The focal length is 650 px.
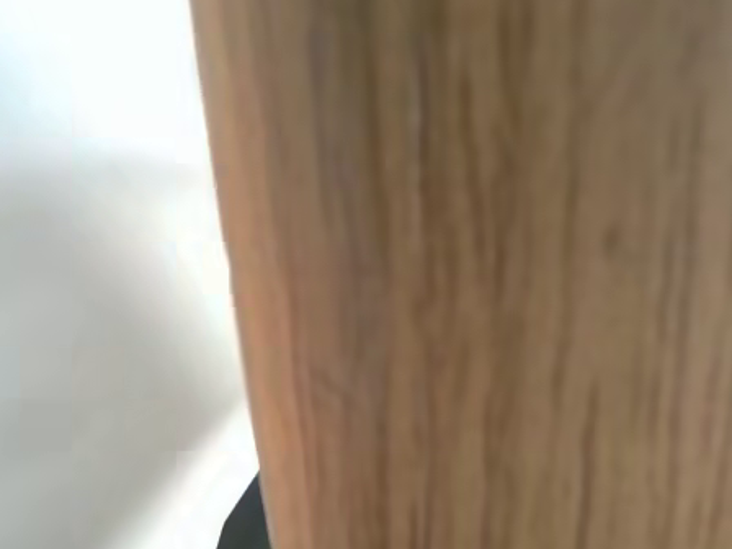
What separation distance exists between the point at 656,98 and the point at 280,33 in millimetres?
24

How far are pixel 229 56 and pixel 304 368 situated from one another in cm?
2.3

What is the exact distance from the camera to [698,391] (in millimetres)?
48

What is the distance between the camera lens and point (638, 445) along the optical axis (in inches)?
1.94

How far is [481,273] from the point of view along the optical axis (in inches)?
1.79

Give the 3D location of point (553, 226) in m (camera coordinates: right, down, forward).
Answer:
(0.013, -0.003, 0.044)

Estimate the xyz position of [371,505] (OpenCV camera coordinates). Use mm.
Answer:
(0, 19, 51)

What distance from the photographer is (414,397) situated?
0.159 feet

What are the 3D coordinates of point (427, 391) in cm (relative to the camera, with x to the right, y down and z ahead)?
(0.5, 0.9, 4.8)

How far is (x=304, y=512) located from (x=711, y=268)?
0.037m

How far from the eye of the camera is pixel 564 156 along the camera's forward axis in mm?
43

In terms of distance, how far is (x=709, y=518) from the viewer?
0.051 m

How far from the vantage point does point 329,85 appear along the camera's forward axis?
43 millimetres

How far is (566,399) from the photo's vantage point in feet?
0.158

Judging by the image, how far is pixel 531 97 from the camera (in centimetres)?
4.2

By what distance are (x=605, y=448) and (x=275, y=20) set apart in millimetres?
39

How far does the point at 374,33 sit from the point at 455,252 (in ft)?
0.050

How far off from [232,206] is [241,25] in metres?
0.012
